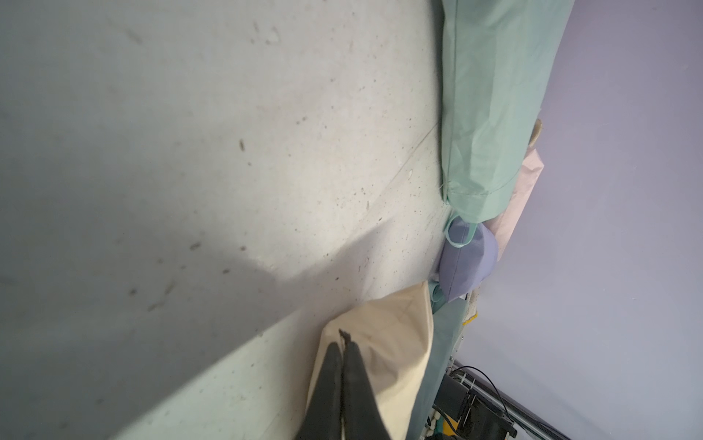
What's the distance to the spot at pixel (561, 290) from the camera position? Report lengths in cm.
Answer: ~60.3 centimeters
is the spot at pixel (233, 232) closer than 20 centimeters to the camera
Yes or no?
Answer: yes
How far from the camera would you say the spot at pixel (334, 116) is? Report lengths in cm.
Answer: ~8.4 centimeters
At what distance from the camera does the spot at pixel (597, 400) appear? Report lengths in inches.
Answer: ~24.1 inches
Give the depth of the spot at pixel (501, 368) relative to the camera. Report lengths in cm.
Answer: ~74.5 centimeters
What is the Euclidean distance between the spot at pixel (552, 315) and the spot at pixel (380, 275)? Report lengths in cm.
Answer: ~72.1 centimeters
